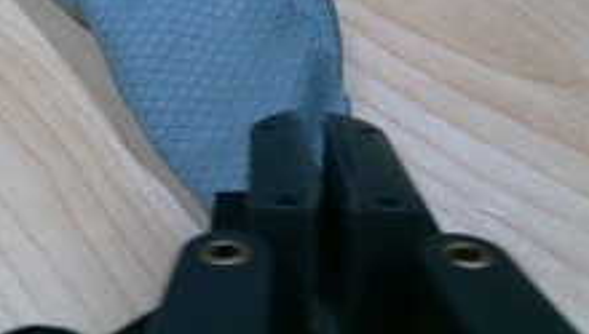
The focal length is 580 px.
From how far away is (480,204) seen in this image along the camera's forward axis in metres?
0.137

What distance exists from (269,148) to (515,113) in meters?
0.087

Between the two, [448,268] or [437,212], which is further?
[437,212]

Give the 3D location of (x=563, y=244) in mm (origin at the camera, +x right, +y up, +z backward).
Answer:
(60, -17, -134)

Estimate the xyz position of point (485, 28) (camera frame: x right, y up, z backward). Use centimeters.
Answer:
(5.4, 3.9, -16.5)

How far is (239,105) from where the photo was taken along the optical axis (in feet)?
0.396

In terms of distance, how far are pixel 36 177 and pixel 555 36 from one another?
0.143m

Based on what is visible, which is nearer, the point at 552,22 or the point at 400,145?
the point at 400,145

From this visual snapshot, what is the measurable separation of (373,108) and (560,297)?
2.35 inches

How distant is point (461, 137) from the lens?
14.6 centimetres

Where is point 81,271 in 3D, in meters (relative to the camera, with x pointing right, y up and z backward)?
(-0.044, -0.022, -0.119)

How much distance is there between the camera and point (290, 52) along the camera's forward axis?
0.129m

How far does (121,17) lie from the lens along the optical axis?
0.436 ft

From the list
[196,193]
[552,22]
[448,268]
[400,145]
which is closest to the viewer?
[448,268]

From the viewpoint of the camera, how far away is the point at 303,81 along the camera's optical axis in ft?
0.406

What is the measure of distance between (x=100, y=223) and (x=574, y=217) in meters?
0.107

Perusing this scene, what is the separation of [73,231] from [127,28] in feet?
0.154

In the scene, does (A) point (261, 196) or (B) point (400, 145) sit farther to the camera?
(B) point (400, 145)

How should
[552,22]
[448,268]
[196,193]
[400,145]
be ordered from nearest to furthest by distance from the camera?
[448,268] → [196,193] → [400,145] → [552,22]

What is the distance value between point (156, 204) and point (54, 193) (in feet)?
0.076

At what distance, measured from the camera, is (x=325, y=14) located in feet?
0.499

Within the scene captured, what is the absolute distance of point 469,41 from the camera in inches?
6.38

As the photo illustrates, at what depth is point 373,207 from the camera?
75 mm
